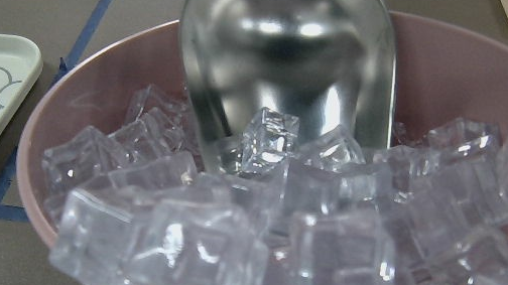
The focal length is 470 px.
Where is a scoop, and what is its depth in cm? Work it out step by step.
Location: (287, 32)
Endpoints: (183, 63), (393, 35)
Apparent size = √((393 − 183)² + (63 − 35)²) = 212 px
True size ≈ 9.7 cm
Distance = focal length × true size ÷ apparent size = 470 × 9.7 ÷ 212 = 21.5 cm
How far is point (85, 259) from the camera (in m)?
0.128
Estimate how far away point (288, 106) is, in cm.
21.4
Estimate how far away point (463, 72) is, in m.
0.215
